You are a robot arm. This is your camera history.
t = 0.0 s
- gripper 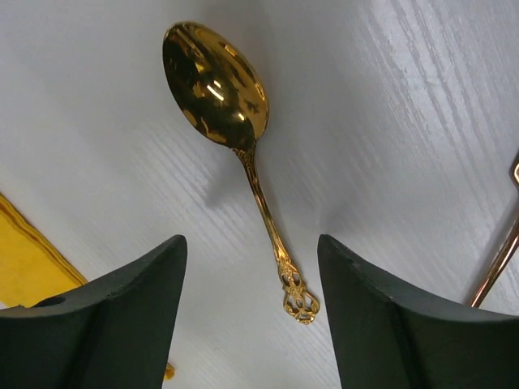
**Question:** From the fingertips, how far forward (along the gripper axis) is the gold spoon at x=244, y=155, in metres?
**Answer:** approx. 0.020 m

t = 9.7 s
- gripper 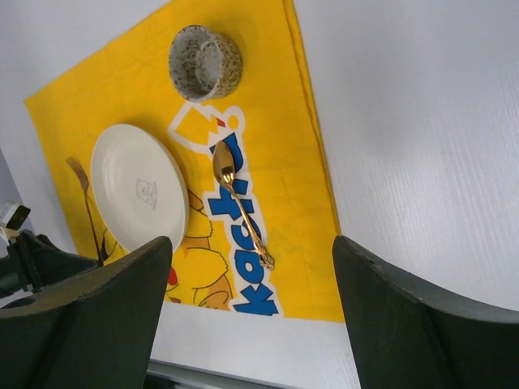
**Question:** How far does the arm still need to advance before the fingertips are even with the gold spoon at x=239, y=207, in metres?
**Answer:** approx. 0.155 m

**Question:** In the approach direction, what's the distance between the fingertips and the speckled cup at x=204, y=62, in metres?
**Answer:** approx. 0.254 m

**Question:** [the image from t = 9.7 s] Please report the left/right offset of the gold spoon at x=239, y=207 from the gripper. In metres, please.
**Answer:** left by 0.019 m

